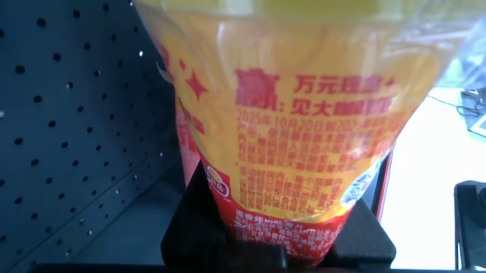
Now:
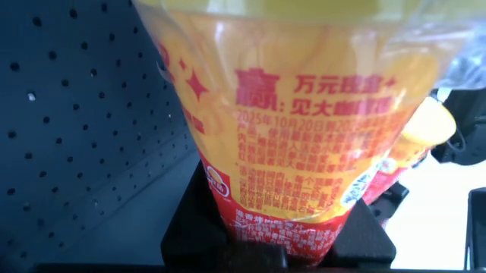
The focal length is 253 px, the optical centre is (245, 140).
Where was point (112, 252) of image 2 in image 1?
[117, 257]
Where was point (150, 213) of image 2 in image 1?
[155, 216]
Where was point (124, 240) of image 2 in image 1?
[130, 244]
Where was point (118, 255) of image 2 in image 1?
[124, 260]
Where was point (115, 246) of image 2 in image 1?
[120, 250]
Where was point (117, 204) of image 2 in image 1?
[121, 207]
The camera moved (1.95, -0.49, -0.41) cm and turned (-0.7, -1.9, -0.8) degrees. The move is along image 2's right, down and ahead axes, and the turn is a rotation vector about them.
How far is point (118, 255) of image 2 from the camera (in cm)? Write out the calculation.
Same point in image 1: (124, 260)
Lens distortion: small
Without the rotation = (124, 260) rotated by (0.7, 1.9, 0.8) degrees = (133, 253)
Disparity in x = 133 - 118 = 15 px
Pixels from centre = 133 - 245 = -112 px
Depth = (focal length * move right - pixels from centre * move ahead) / disparity = (253 * 1.95 - (-112) * (-0.41)) / 15 = (493.35 - 45.92) / 15 = 447.43 / 15 = 29.8 cm
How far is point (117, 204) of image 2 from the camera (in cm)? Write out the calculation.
Same point in image 1: (121, 207)
Lens distortion: small
Without the rotation = (121, 207) rotated by (0.7, 1.9, 0.8) degrees = (131, 201)
Disparity in x = 131 - 117 = 14 px
Pixels from centre = 131 - 245 = -114 px
Depth = (focal length * move right - pixels from centre * move ahead) / disparity = (253 * 1.95 - (-114) * (-0.41)) / 14 = (493.35 - 46.74) / 14 = 446.61 / 14 = 31.9 cm
